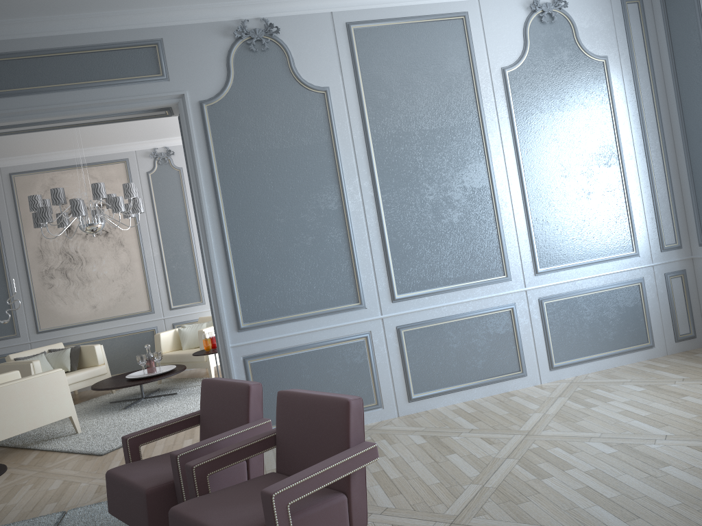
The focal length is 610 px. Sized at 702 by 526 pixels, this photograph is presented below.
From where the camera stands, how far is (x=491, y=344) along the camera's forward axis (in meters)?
4.10

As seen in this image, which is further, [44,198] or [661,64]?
[44,198]

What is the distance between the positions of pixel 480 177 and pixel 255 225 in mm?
1540

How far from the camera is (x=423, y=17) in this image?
4030 mm

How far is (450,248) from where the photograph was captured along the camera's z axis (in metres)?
4.05

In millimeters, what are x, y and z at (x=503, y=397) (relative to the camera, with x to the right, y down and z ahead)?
(1004, 956, 4001)

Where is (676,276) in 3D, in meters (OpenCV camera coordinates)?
(2.35, 0.17, 4.39)

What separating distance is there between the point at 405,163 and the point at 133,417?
320 cm

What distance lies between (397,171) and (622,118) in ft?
5.64

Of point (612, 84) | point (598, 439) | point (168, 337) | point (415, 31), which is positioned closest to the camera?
point (598, 439)

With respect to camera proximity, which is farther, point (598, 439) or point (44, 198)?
point (44, 198)

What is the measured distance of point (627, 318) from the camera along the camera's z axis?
4.31m

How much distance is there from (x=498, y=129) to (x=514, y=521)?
2.63 meters

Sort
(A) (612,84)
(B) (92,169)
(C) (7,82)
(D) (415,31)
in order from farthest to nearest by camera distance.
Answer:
(B) (92,169) > (A) (612,84) > (D) (415,31) > (C) (7,82)

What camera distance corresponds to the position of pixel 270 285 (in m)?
3.81

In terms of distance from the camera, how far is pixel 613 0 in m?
4.34

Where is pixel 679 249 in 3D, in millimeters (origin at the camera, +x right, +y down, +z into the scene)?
(2382, -20, 4405)

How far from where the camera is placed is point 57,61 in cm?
358

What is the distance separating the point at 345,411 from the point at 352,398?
0.06 metres

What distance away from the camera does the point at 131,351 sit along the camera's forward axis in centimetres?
708

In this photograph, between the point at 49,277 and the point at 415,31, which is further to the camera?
the point at 49,277

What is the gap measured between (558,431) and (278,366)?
1.67 metres

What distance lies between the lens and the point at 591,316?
425 centimetres
